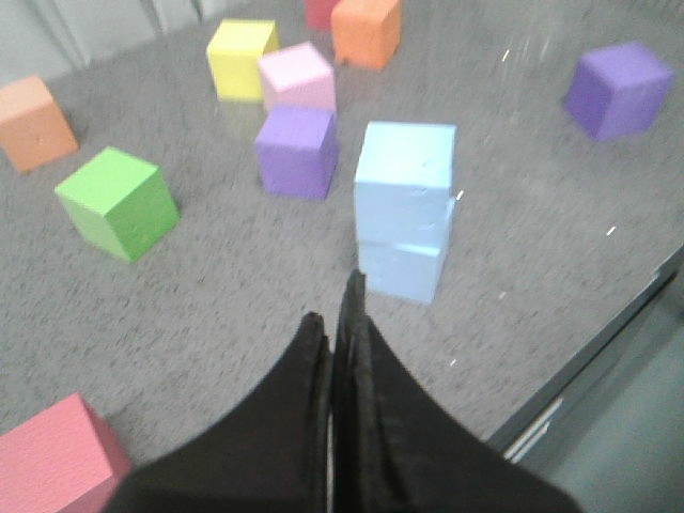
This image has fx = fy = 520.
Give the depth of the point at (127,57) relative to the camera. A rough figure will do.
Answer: It's about 68 centimetres away.
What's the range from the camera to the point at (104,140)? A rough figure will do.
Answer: Around 57 centimetres.
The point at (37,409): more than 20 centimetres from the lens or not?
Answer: Yep.
